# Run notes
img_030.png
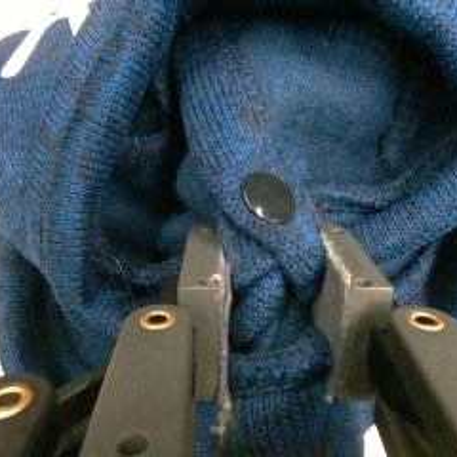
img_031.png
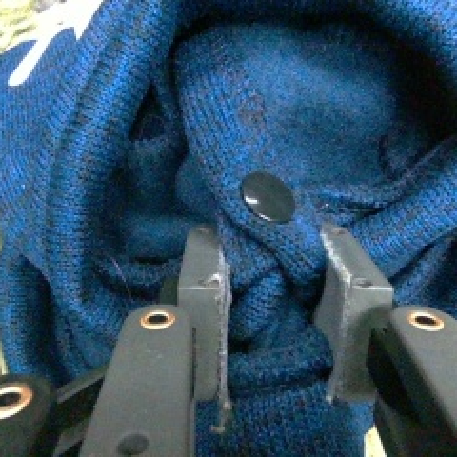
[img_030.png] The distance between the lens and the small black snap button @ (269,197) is 9.2 centimetres.
